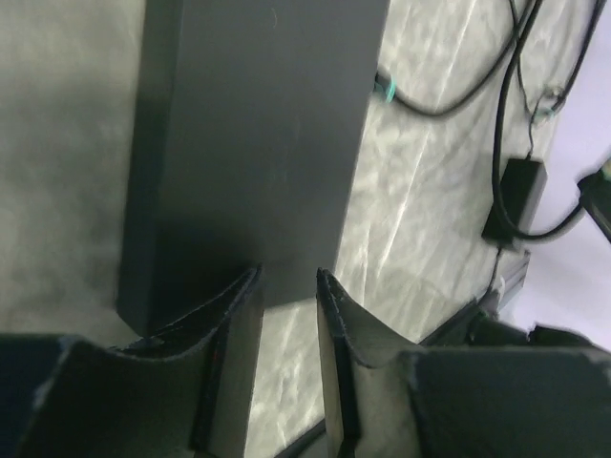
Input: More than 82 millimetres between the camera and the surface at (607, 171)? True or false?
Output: true
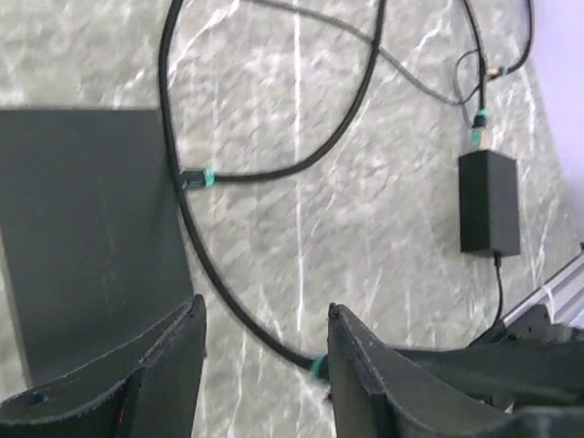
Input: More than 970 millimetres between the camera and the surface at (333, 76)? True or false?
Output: false
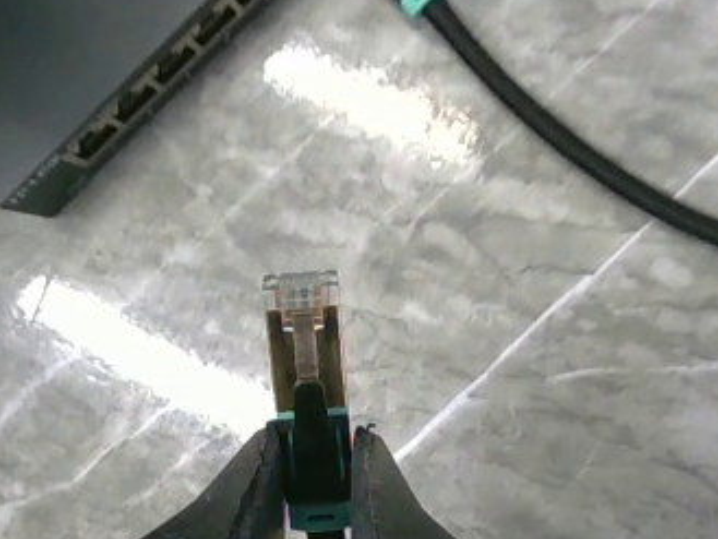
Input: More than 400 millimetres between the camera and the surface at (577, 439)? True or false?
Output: false
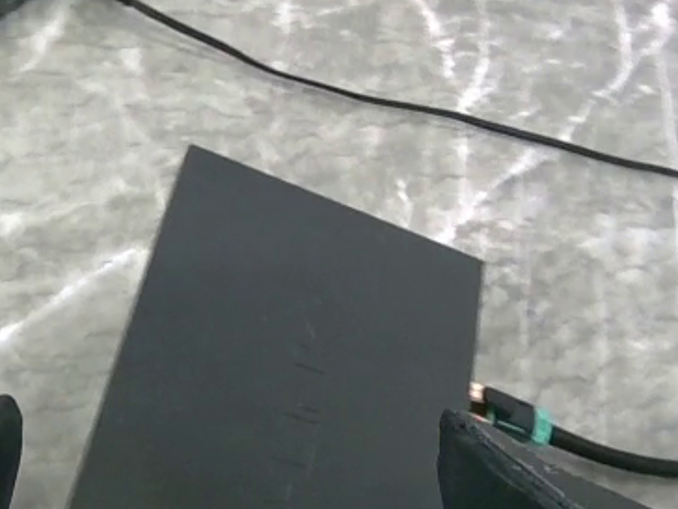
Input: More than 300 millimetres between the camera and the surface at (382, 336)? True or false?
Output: false
